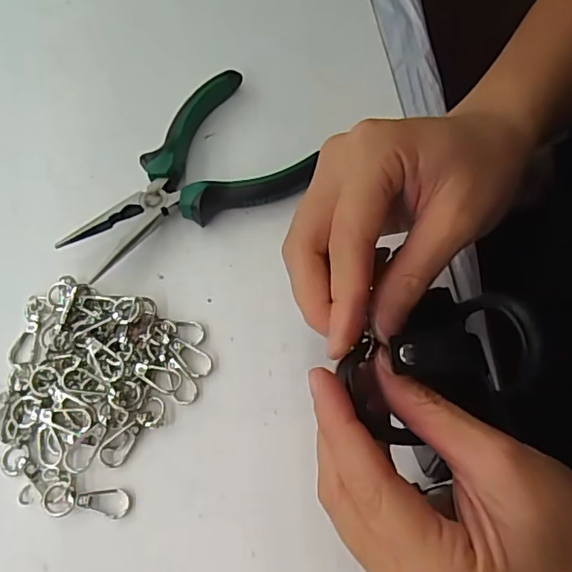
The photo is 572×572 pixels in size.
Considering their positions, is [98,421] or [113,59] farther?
[113,59]

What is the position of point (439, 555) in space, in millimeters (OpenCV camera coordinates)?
(47, 82, 162)

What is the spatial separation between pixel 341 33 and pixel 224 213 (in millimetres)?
168

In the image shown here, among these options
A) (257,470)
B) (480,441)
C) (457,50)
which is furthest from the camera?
(457,50)

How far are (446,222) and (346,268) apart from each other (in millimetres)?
44

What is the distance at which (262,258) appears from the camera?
31.0 cm

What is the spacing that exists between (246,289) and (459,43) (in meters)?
0.765

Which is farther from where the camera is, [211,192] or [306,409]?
[211,192]

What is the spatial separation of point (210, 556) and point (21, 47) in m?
0.353

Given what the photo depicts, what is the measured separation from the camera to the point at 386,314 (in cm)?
20.7

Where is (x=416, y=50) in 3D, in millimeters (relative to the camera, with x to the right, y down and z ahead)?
(89, -160, 372)

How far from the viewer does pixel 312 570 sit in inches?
9.71

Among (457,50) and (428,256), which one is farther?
(457,50)

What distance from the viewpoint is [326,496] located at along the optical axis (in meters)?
0.189

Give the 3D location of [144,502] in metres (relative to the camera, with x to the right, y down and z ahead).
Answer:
(-0.068, 0.104, 0.261)

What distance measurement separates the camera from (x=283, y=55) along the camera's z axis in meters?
0.376

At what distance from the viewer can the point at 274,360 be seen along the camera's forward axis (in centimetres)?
28.7

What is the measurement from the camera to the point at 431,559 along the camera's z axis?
0.163 metres

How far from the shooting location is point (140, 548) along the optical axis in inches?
9.98

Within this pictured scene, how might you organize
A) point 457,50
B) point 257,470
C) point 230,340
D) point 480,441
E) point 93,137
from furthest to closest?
point 457,50, point 93,137, point 230,340, point 257,470, point 480,441

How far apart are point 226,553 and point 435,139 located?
0.671 feet

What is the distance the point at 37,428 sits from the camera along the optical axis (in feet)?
0.890

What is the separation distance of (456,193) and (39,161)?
0.262 m
